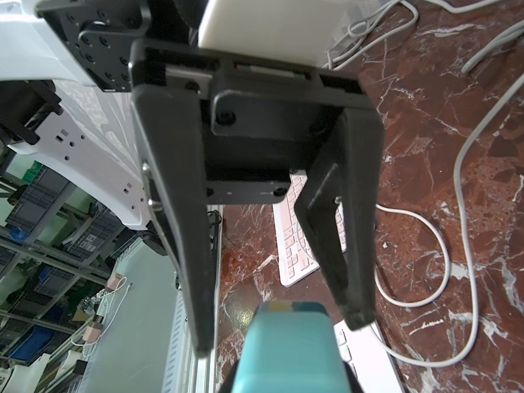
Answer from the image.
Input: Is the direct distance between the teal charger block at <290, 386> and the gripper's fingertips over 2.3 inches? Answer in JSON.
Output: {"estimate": false}
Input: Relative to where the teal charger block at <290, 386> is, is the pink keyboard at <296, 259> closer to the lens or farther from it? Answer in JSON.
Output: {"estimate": "farther"}
